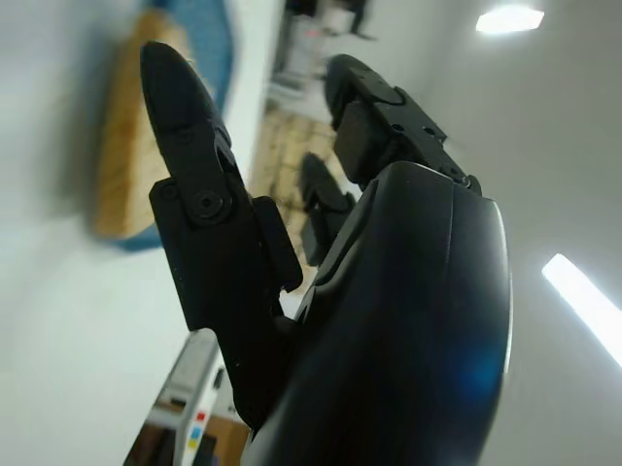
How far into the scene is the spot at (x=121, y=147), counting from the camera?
Estimated at 165 millimeters.
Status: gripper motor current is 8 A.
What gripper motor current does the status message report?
The reported gripper motor current is 8 A.
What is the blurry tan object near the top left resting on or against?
The tan object is on or against a blue item.
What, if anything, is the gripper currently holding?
Nothing.
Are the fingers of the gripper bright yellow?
No, they are black.
